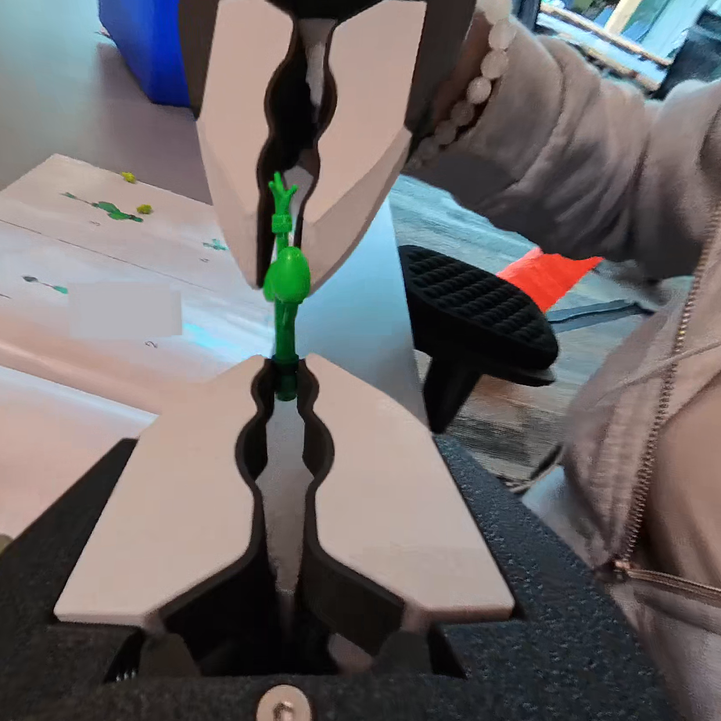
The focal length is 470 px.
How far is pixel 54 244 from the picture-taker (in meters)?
0.233

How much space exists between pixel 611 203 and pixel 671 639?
27.1 cm

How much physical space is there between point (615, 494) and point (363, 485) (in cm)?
18.6

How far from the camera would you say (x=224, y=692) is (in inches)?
1.86

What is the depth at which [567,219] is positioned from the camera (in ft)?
1.183

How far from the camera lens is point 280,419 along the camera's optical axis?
21.1 centimetres

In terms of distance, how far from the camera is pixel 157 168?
0.337m

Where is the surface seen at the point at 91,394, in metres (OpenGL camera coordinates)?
(-0.112, -0.014, -0.176)

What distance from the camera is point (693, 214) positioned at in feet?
1.086

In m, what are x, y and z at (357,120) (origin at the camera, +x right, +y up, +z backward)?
(-0.003, 0.069, -0.144)

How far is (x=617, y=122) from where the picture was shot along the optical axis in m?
0.335

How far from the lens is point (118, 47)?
1.523ft

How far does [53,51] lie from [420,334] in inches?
17.29

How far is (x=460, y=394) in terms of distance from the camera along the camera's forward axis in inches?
20.30

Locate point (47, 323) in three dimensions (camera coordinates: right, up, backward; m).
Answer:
(-0.141, 0.016, -0.191)
